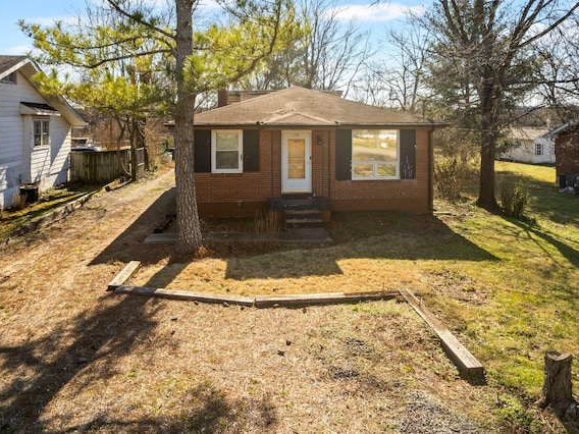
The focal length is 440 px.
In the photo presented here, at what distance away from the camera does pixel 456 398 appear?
4.40 meters

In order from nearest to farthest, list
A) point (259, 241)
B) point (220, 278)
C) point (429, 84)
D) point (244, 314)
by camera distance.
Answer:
point (244, 314)
point (220, 278)
point (259, 241)
point (429, 84)

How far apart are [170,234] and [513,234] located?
9809mm

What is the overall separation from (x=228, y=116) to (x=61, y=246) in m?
6.03

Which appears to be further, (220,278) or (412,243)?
(412,243)

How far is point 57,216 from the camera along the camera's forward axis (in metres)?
13.7

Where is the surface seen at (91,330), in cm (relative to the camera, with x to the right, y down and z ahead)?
(-272, 156, 610)

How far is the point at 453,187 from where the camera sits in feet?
60.3

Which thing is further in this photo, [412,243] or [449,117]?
[449,117]

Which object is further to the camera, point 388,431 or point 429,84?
point 429,84

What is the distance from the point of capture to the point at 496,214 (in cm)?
1607

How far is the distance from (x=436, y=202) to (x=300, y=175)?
674cm

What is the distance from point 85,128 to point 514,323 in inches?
1745

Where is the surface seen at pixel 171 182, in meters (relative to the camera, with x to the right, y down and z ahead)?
(-5.91, -1.72, 22.21)

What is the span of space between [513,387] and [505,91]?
45.1 ft

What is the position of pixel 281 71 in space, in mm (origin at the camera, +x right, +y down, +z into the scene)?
(-606, -11748, 35472)

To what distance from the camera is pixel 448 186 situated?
18443 mm

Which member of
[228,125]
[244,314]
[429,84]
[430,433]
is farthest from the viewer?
[429,84]

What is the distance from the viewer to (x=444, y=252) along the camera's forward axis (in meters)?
10.4

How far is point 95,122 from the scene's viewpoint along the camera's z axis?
3308 cm

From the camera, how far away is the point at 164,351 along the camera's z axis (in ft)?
17.9

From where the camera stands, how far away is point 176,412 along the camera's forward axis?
423 centimetres

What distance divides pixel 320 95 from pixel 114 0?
9.90 meters
